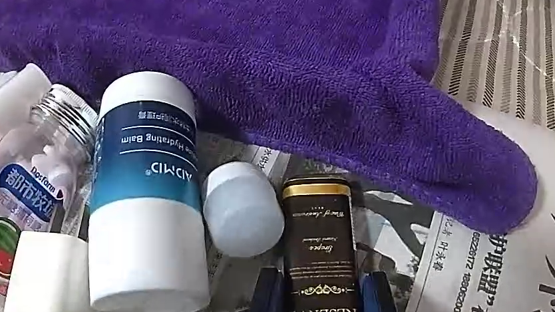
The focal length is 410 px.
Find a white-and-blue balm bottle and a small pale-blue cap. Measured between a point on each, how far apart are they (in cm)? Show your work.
White-and-blue balm bottle: pixel (148, 199), depth ≈ 10.4 cm
Small pale-blue cap: pixel (243, 209), depth ≈ 11.4 cm
Difference in the image plane ≈ 2.5 cm
Depth difference = 11.4 - 10.4 = 1.0 cm
Distance = √(difference in the image plane² + depth difference²) = √(2.5² + 1.0²) = 2.7 cm
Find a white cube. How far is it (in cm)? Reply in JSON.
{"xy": [47, 276], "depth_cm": 9.9}
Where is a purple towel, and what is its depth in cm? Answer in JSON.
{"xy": [193, 5], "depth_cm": 18.6}
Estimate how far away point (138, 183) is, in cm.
10.5
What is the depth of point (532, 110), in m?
0.17
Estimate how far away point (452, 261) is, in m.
0.13
